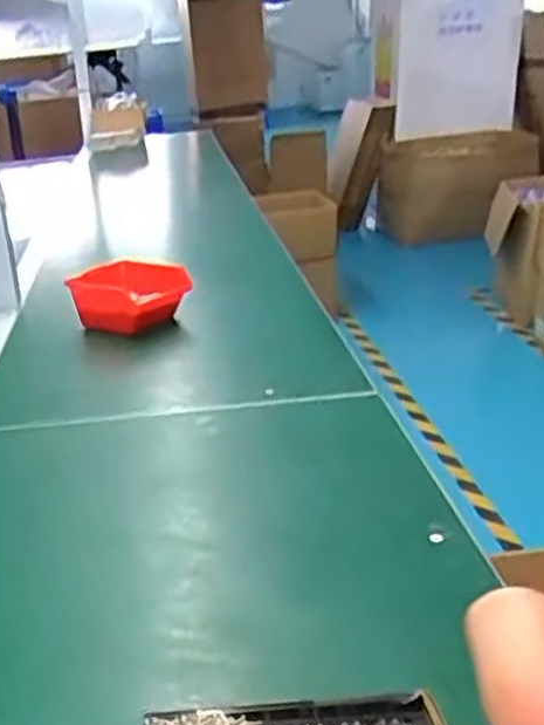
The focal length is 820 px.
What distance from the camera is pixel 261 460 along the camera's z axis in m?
0.689

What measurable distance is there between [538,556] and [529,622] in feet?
3.216

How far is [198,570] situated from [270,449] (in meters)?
0.193

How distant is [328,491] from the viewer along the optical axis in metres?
0.635

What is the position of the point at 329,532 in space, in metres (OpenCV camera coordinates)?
(0.040, 0.121, 0.580)

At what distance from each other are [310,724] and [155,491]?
292 mm

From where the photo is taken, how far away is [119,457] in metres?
0.685

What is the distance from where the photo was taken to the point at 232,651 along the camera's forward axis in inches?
18.32

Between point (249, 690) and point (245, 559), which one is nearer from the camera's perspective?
point (249, 690)

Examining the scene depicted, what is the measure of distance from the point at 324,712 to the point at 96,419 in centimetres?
45.0

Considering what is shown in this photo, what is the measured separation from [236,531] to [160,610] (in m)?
0.105

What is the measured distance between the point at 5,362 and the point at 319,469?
44.6cm

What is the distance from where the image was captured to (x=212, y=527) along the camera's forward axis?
0.585 metres

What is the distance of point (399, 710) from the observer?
0.392 metres

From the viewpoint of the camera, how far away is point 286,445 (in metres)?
0.711

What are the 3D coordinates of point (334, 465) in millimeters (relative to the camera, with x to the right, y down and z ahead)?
(49, 85, 673)

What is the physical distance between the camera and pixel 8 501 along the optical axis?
619 millimetres

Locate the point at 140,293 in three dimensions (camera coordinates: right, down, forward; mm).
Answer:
(-171, -85, 1072)

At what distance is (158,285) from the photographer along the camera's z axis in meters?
1.058
